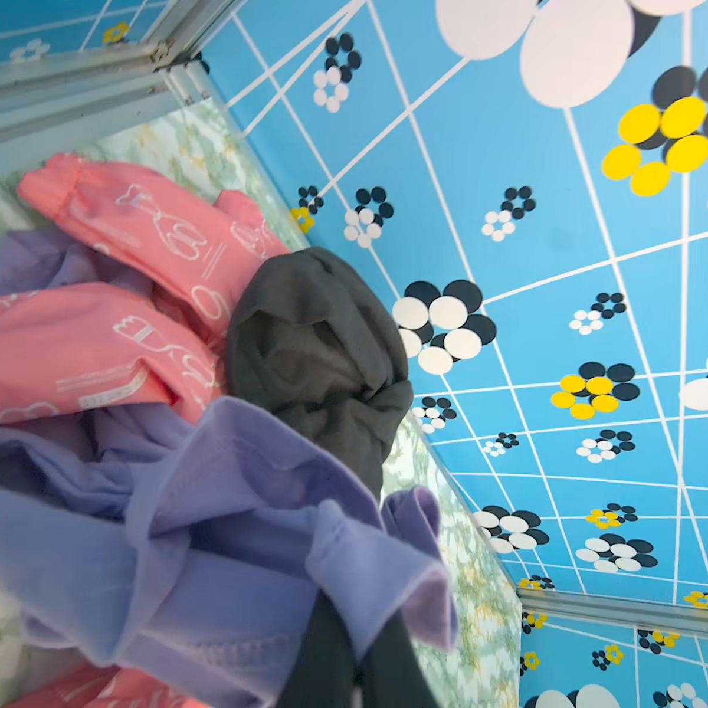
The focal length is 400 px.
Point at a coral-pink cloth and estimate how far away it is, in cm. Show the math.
Position in the image: (75, 347)
Edge pixels: (15, 293), (19, 420)
Span in the image = √((19 − 15)² + (420 − 293)²) = 127 px
Actual span ≈ 6.6 cm
Distance from the camera = focal length × actual span / span in the image = 400 × 6.6 / 127 = 20.8 cm
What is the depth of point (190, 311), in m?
0.290
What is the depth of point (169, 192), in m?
0.315
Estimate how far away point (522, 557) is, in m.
0.883
